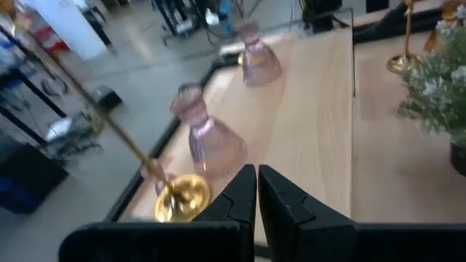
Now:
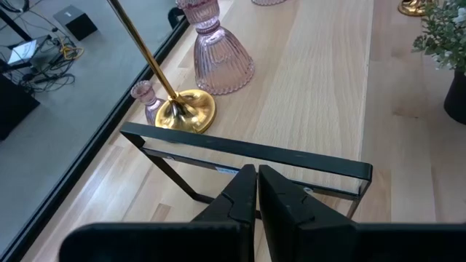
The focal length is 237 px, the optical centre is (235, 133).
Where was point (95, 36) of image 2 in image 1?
[120, 108]
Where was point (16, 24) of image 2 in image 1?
[55, 104]
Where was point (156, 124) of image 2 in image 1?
[156, 215]
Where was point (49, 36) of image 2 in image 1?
[81, 112]
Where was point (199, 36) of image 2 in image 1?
[192, 128]
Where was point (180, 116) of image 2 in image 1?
[179, 204]
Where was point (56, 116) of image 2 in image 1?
[82, 185]
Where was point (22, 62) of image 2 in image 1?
[58, 137]
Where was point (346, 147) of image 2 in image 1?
hidden
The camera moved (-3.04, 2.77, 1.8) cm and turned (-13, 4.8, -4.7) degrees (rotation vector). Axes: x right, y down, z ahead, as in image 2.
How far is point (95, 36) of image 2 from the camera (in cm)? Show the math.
Match in image 1: (120, 108)
Lens distortion: small
Without the rotation = (120, 108) rotated by (13, -4.8, 4.7) degrees = (92, 37)
Disparity in x = 92 - 95 = -3 px, too small to triangulate
Estimated depth: about 294.5 cm
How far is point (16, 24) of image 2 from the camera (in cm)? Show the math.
Match in image 1: (55, 104)
Lens distortion: small
Without the rotation = (55, 104) rotated by (13, -4.8, 4.7) degrees = (13, 24)
Disparity in x = 13 - 16 = -3 px, too small to triangulate
Estimated depth: about 288.6 cm
